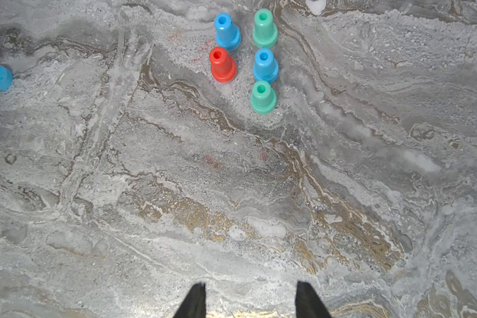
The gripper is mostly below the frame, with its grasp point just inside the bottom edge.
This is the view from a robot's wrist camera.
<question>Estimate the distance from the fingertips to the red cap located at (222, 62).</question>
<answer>0.196 meters.</answer>
